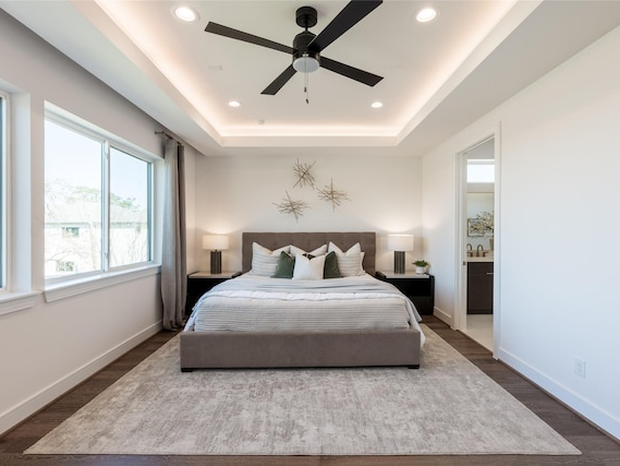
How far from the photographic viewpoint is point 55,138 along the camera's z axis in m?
2.59

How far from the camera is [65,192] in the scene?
2.71 m

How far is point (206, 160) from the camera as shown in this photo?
5254 millimetres

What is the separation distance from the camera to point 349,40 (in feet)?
8.18

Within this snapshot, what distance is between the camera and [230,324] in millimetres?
2868

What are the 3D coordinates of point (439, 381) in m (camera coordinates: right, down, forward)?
(1.08, 1.24, 2.66)

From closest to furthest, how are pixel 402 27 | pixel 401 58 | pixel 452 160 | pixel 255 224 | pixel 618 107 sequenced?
1. pixel 618 107
2. pixel 402 27
3. pixel 401 58
4. pixel 452 160
5. pixel 255 224

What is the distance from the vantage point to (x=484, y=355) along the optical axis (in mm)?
3248

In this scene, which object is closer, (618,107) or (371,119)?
(618,107)

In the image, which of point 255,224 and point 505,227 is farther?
point 255,224

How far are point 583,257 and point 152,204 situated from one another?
4.41 metres

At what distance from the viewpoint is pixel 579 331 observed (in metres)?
2.23

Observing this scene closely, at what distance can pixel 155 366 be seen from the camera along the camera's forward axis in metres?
2.98

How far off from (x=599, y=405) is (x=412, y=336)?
4.15 feet

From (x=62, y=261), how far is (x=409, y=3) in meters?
3.28

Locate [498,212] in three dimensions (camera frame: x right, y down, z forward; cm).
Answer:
(188, -21, 318)

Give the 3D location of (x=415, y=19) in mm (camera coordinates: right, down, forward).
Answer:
(739, -1491, 2226)

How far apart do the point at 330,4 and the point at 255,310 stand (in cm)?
242

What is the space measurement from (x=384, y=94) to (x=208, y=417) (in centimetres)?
340

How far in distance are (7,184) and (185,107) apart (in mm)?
1740

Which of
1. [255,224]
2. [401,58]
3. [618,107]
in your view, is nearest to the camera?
[618,107]

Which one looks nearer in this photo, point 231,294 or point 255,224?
point 231,294

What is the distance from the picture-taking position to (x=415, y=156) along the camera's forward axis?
17.3 feet
